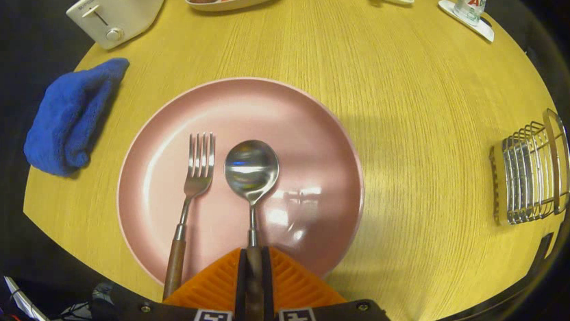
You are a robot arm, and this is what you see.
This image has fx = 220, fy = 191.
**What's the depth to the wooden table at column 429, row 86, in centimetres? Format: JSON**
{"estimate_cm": 19.2}

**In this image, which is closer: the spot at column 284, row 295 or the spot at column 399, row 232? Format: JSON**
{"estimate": "spot at column 284, row 295"}

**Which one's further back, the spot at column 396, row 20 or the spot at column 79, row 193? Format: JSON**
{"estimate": "spot at column 396, row 20"}

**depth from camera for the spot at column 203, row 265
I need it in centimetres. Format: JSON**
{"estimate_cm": 14.4}

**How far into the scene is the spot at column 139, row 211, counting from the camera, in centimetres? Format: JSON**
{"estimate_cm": 15.3}

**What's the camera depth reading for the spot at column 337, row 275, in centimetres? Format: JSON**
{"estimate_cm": 13.8}

